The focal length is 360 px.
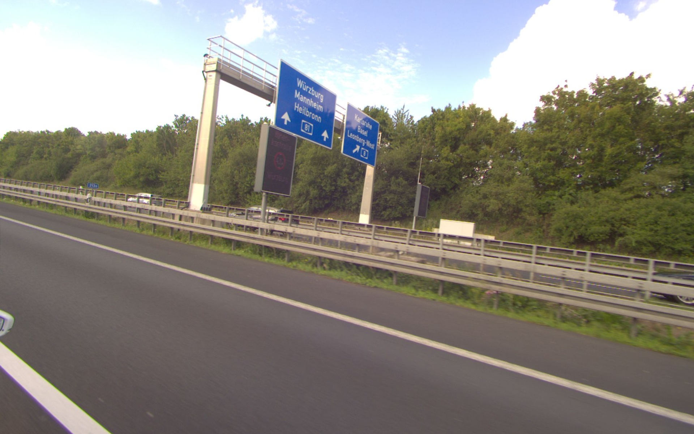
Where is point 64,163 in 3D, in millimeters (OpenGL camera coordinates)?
(-56880, 12220, -71369)

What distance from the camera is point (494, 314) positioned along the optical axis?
7728 millimetres

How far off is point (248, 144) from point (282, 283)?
143 ft

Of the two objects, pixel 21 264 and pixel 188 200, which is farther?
pixel 188 200

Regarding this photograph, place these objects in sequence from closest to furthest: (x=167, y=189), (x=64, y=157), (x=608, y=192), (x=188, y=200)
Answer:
(x=188, y=200), (x=608, y=192), (x=167, y=189), (x=64, y=157)

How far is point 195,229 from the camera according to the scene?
1406 centimetres

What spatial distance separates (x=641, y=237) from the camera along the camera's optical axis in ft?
75.2

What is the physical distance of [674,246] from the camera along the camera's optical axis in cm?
2237

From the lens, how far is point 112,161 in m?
65.5

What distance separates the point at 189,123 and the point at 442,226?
137ft

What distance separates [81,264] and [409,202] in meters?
28.8

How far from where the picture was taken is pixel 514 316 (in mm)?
7855

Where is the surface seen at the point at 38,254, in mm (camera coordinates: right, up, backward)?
(-6885, -583, -7913)

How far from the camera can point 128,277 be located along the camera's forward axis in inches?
261

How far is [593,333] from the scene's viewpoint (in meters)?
7.15

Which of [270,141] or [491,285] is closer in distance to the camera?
[491,285]

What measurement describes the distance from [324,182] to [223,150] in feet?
67.5

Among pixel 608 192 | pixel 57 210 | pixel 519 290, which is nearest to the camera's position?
pixel 519 290

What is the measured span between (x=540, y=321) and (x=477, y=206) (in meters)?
23.6

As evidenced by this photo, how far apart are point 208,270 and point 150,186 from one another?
52299 mm

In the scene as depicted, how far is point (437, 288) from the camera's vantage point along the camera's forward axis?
947 centimetres

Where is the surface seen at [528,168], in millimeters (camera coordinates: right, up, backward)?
(14838, 4610, -29459)

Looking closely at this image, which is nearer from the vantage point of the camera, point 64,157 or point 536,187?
point 536,187
